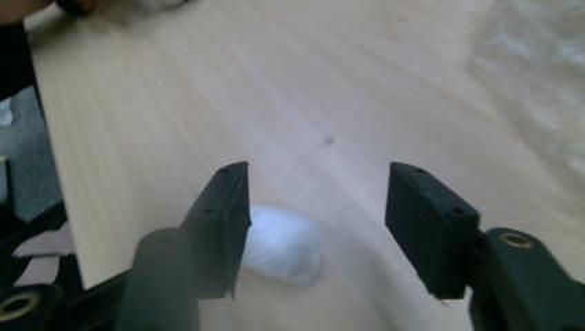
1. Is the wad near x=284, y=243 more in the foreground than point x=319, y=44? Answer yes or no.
Yes.
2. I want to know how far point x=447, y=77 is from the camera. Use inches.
7.2 inches.
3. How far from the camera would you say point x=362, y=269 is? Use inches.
5.5 inches.
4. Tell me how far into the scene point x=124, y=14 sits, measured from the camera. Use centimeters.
30.4 centimeters.
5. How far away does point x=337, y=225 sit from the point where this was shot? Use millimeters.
151 millimeters.
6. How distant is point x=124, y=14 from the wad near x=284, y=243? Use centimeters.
30.1 centimeters.
